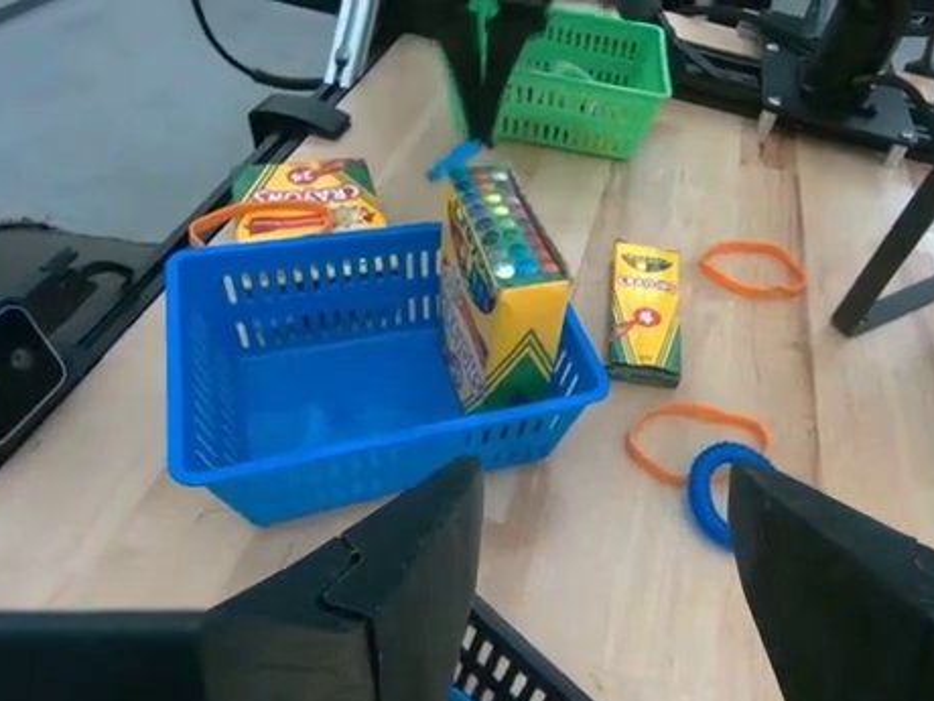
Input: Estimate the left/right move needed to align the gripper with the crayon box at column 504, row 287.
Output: left by 28 millimeters
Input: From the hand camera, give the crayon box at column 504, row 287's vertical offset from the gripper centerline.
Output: up by 4 millimeters
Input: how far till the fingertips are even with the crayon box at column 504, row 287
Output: 120 millimeters
